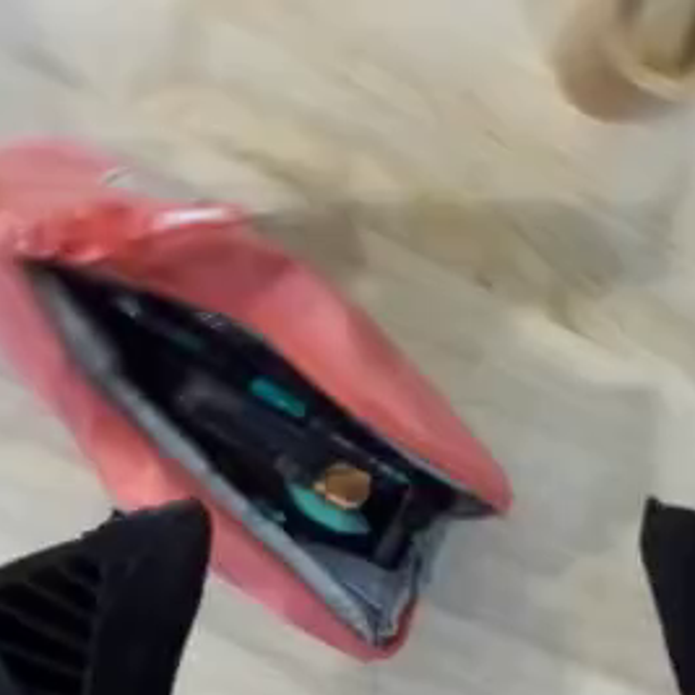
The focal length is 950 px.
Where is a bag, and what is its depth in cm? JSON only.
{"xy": [238, 399], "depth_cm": 35.8}
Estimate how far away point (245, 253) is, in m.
0.312
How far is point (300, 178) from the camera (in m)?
0.381
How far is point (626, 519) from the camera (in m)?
0.431
